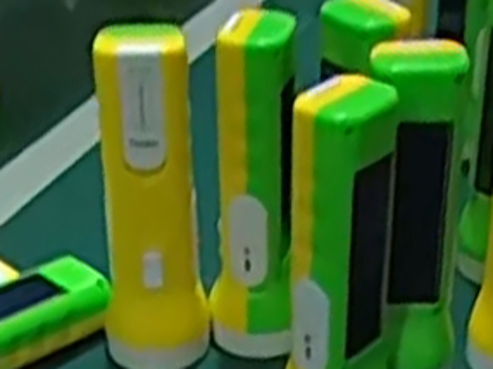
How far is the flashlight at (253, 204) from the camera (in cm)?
59.0
